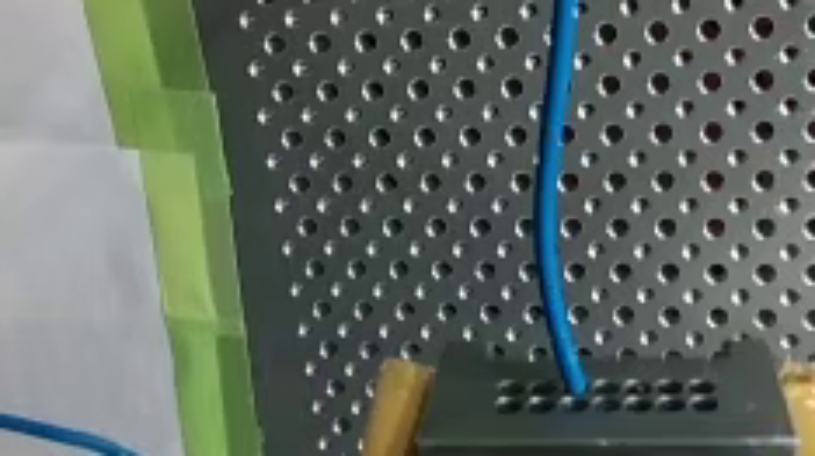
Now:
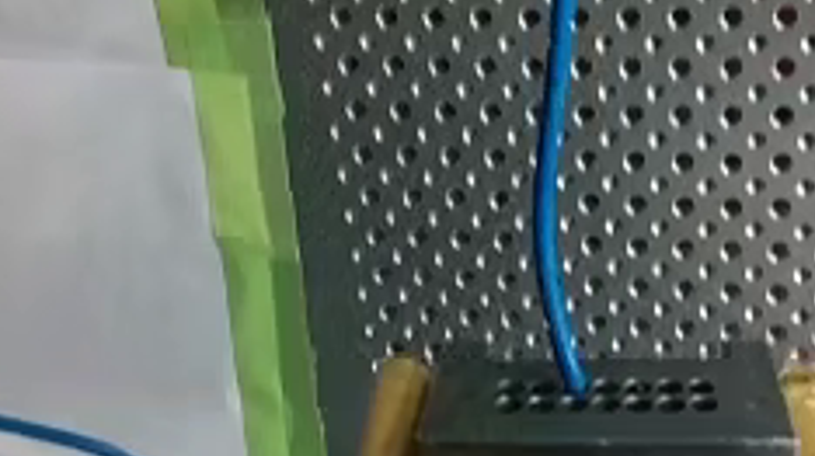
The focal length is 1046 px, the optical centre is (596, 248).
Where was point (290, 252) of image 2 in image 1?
[236, 327]
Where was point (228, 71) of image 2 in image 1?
[176, 150]
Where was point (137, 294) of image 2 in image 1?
[88, 375]
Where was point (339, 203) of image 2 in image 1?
[284, 277]
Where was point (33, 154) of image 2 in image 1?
out of view
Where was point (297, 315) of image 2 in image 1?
[245, 392]
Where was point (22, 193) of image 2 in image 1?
out of view
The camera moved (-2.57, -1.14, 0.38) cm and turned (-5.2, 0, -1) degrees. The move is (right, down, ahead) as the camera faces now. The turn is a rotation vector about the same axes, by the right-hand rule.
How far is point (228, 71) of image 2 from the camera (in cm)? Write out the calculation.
Same point in image 1: (176, 150)
Lens distortion: small
Without the rotation = (176, 150) rotated by (5.2, 0, 1) degrees = (173, 46)
Shift in x = 173 − 228 = -55 px
Pixels from centre = 173 − 596 = -423 px
Depth = (focal length × move right − pixels from centre × move ahead) / shift = (1046 × (-2.57) − (-423) × 0.38) / (-55) = (-2688.22 − (-160.74)) / (-55) = -2527.48 / (-55) = 46.0 cm
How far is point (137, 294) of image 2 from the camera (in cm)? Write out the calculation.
Same point in image 1: (88, 375)
Lens distortion: small
Without the rotation = (88, 375) rotated by (5.2, 0, 1) degrees = (90, 271)
Shift in x = 90 − 137 = -47 px
Pixels from centre = 90 − 596 = -506 px
Depth = (focal length × move right − pixels from centre × move ahead) / shift = (1046 × (-2.57) − (-506) × 0.38) / (-47) = (-2688.22 − (-192.28)) / (-47) = -2495.94 / (-47) = 53.1 cm
